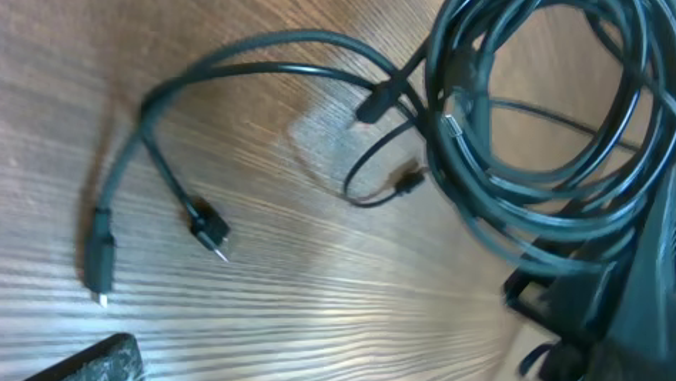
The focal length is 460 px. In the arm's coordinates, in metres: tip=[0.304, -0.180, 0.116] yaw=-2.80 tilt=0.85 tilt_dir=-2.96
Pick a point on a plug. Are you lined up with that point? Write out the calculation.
Plug: at (101, 241)
Going straight down, the gripper lands at: (101, 159)
Error right in the picture: about -0.010 m
Error up in the picture: about -0.033 m
Picture right, in the arm's axes = (cos(yaw), sin(yaw)) = (cos(-2.80), sin(-2.80)) = (-0.942, -0.335)
Picture up, in the arm's axes = (-sin(yaw), cos(yaw)) = (0.335, -0.942)
Move = error right * picture right + error up * picture up = -0.010 * (-0.942, -0.335) + (-0.033) * (0.335, -0.942) = (-0.002, 0.034) m
New position = tip + move = (0.304, -0.180) + (-0.002, 0.034) = (0.302, -0.146) m
Length of the move = sqrt((-0.002)^2 + 0.034^2) = 0.034 m
Lined up (within 0.02 m)? 0.034 >= 0.02, so no
